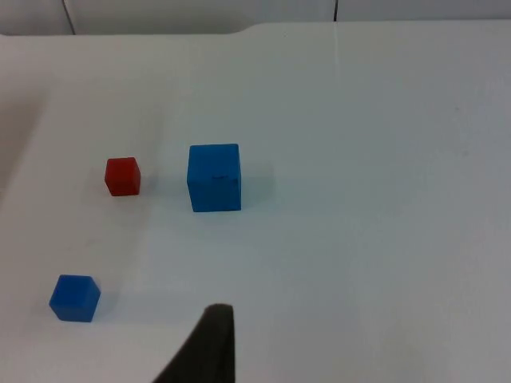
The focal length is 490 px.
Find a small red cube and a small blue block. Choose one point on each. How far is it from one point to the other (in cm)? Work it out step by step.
Small red cube: pixel (123, 171), depth: about 50.2 cm
Small blue block: pixel (213, 179), depth: about 46.3 cm
Gap in the image plane: about 9.6 cm
Depth gap = 50.2 - 46.3 = 3.9 cm
Total distance = sqrt(gap in the image plane^2 + depth gap^2) = sqrt(9.6^2 + 3.9^2) = 10.4 cm
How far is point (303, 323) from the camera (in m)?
0.42
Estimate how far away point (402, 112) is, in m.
0.59
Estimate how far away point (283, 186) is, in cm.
52.0
